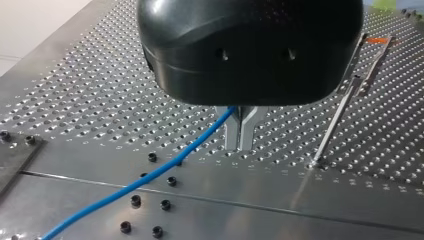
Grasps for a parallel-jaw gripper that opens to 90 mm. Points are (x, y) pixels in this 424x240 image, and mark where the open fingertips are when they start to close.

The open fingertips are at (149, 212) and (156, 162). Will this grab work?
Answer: Yes

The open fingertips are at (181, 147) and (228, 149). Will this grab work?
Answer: Yes

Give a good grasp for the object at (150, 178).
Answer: [[153, 160], [160, 209]]

